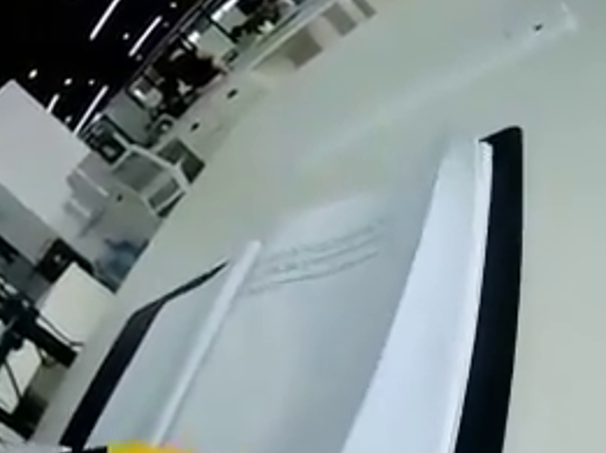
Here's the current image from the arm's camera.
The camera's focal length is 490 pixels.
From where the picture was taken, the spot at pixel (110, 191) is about 363.6 cm away.
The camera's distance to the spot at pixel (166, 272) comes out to 57.9 cm.
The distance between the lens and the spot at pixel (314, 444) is 17.3 cm.
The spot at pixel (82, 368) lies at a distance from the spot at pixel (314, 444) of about 51.9 cm.
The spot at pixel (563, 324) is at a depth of 14.2 cm.
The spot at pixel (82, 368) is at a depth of 58.6 cm.
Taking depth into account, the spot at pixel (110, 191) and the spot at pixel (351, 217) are 368.2 cm apart.
